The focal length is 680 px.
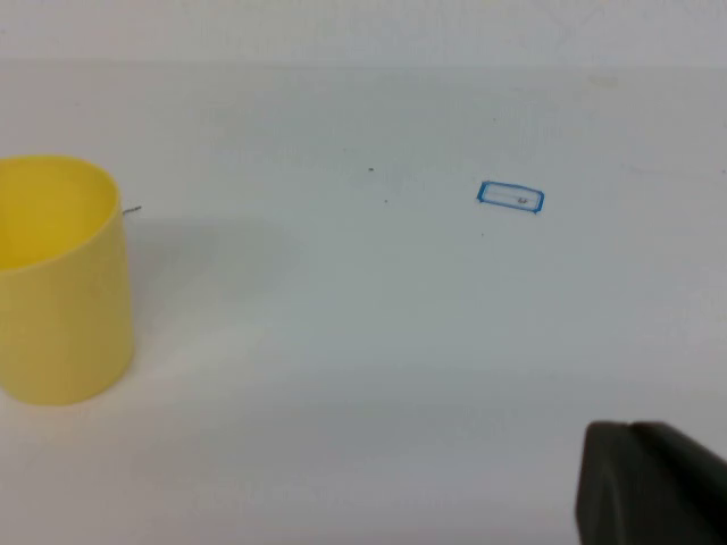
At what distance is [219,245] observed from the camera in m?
0.377

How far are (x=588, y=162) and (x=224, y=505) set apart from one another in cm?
31.7

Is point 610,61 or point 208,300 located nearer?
point 208,300

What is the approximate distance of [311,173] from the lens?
1.410 feet

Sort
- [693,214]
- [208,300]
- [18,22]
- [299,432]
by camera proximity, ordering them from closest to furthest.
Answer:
[299,432]
[208,300]
[693,214]
[18,22]

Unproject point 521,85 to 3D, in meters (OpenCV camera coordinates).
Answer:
(0.126, -0.147, 0.520)

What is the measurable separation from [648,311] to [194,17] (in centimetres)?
37.7

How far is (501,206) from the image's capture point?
1.350 ft

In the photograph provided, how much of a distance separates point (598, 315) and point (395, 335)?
10.4 centimetres

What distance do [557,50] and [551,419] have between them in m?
0.343

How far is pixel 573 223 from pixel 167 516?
27.2cm

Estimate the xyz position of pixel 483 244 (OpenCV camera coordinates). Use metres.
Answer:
(0.072, -0.020, 0.386)

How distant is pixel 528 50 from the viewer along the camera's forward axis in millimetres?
536

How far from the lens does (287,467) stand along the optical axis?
0.279 meters

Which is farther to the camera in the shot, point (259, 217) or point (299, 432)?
point (259, 217)

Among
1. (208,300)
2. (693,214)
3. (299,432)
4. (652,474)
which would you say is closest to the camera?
(652,474)

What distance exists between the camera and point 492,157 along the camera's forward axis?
1.474 ft

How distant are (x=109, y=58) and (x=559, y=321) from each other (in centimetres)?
39.3

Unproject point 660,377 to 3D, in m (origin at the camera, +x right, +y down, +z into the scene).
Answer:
(0.142, 0.045, 0.321)

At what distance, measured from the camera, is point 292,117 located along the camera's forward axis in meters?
0.477

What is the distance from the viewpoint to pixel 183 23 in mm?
515

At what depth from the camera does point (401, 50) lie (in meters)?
0.532

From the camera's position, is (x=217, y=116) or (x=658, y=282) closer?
(x=658, y=282)
